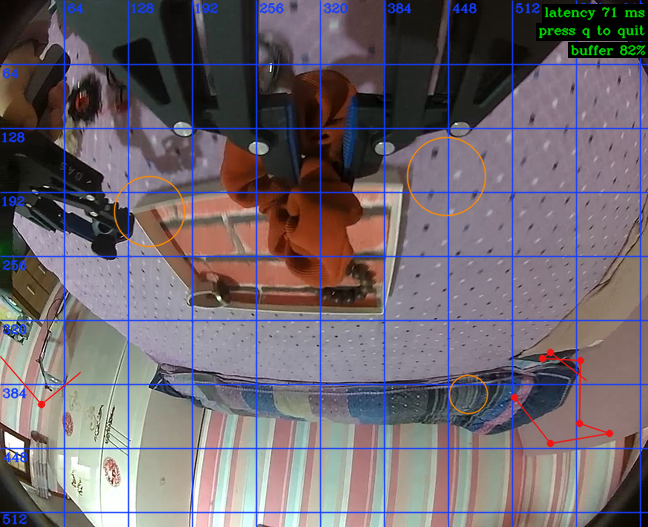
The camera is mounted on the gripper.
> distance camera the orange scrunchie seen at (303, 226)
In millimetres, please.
approximately 85 mm
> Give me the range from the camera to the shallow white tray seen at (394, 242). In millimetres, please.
approximately 266 mm
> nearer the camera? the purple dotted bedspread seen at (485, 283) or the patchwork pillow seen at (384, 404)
the purple dotted bedspread
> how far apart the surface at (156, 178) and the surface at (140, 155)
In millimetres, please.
approximately 39 mm
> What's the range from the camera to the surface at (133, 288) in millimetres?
approximately 490 mm
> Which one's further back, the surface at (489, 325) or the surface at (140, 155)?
the surface at (489, 325)
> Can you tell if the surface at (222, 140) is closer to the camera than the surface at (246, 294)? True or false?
true
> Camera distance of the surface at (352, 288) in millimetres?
approximately 395 mm
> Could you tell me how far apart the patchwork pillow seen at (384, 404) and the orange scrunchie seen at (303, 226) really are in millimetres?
approximately 992 mm
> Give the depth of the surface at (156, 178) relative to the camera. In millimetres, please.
approximately 252 mm
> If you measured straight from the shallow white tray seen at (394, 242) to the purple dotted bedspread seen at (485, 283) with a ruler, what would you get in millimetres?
approximately 222 mm
